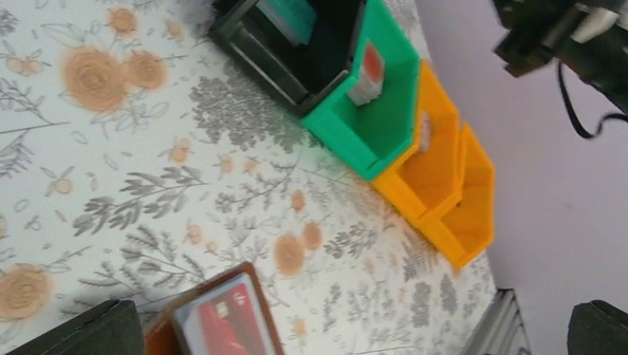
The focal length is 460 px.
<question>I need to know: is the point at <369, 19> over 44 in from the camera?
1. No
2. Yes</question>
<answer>1</answer>
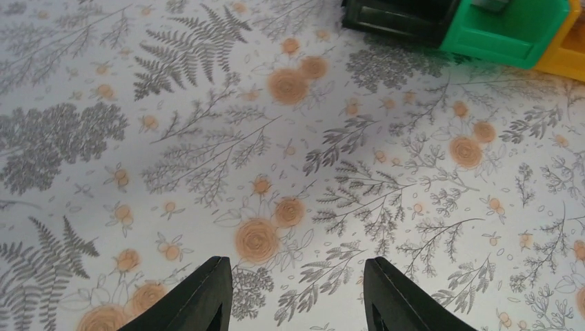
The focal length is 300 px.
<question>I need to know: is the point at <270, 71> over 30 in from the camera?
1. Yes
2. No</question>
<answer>2</answer>
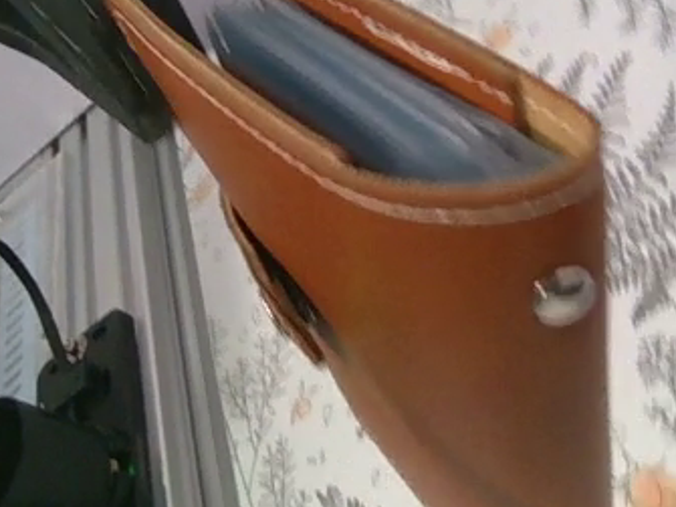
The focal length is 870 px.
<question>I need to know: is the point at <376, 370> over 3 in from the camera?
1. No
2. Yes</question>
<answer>2</answer>
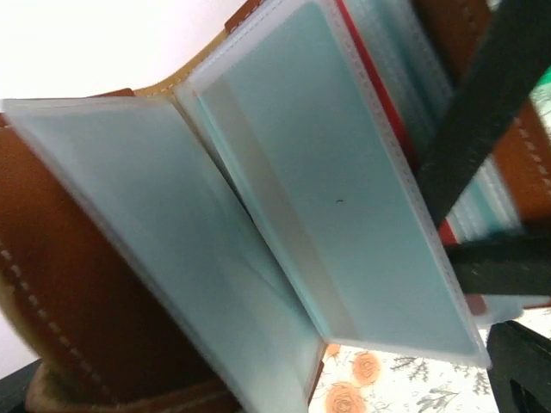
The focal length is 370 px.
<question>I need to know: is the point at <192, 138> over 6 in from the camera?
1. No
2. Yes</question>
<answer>1</answer>
